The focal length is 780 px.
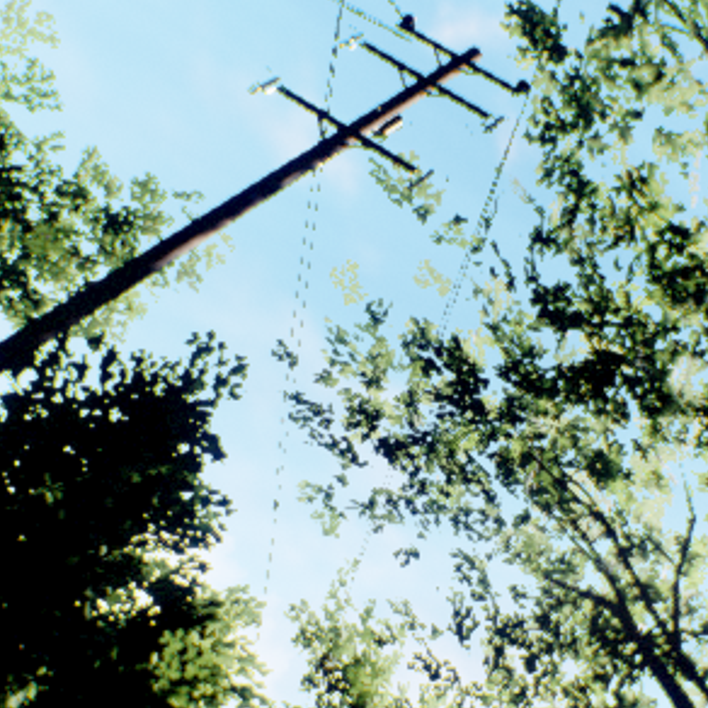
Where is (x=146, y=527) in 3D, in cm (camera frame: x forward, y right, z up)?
(882, -229, -200)

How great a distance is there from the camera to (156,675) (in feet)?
46.4

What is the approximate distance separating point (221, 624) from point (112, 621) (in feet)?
20.0

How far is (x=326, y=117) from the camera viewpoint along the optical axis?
968cm

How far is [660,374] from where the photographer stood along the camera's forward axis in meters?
10.4

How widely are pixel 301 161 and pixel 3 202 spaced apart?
1901cm

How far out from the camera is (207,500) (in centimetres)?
999

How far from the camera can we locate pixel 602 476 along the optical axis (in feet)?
33.9

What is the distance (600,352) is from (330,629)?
111 feet

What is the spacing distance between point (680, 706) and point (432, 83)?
9114mm

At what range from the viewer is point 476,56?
11.4 meters

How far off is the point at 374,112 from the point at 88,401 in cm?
485

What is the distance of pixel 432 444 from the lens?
48.5 feet

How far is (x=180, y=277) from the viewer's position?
2996cm

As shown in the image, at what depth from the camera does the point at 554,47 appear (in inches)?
410

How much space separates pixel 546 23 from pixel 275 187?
16.1 ft

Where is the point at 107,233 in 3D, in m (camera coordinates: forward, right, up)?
(24.66, -7.21, 3.42)

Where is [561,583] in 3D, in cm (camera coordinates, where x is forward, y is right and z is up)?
(1417, 402, -443)
